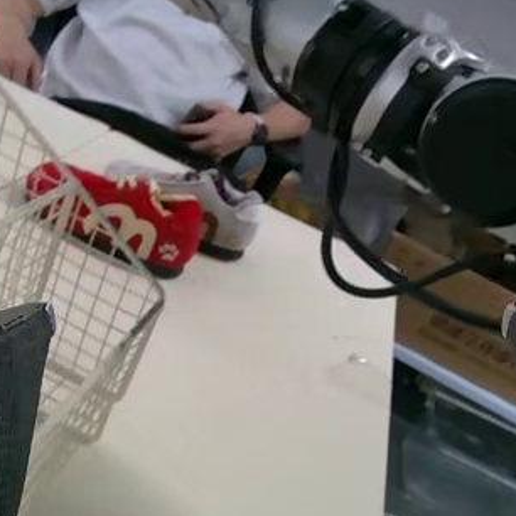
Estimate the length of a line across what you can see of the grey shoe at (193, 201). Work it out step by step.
Physical span ≈ 15.0 cm
Edge pixels: (123, 160), (253, 237)
Span in the image = √((253 − 123)² + (237 − 160)²) = 151 px
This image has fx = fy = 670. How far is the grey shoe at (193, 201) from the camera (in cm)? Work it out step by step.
Distance = focal length × physical span ÷ span in the image = 670 × 15.0 ÷ 151 = 66.6 cm
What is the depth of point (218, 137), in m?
1.120
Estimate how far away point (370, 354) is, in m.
0.614
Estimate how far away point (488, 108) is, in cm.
27.6
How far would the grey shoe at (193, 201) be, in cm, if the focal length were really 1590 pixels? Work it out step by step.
Distance = focal length × physical span ÷ span in the image = 1590 × 15.0 ÷ 151 = 157.9 cm
